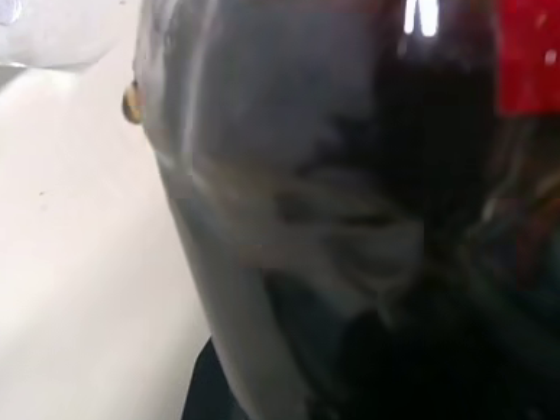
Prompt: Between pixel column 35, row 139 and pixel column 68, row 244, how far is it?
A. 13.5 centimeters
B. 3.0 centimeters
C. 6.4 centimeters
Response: C

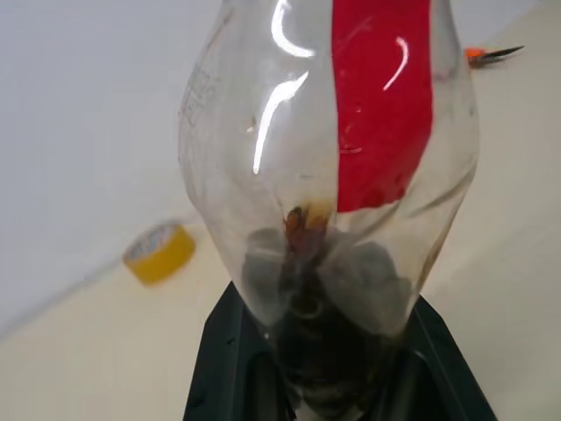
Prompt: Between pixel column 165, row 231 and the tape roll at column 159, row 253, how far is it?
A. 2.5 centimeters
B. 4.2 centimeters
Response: B

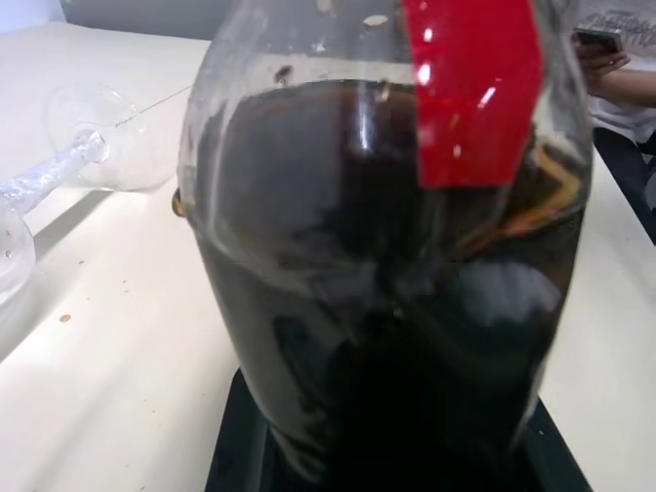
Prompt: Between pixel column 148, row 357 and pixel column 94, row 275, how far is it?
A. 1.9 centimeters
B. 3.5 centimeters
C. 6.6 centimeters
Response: C

